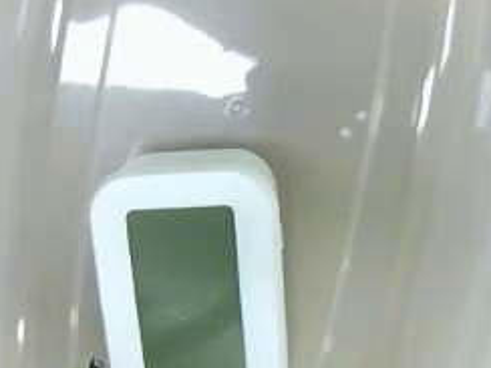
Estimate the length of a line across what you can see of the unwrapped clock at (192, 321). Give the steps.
Physical size ≈ 6.5 cm
Opposite edges: (105, 327), (284, 316)
Size in pixels = √((284 - 105)² + (327 - 316)²) = 179 px
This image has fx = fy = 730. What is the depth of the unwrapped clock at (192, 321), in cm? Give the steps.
Depth = focal length · physical size / size in pixels = 730 · 6.5 / 179 = 26.5 cm
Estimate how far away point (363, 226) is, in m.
0.31
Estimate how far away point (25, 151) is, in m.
0.30
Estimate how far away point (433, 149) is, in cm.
30.3
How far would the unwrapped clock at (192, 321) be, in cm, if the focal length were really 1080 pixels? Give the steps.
Depth = focal length · physical size / size in pixels = 1080 · 6.5 / 179 = 39.2 cm
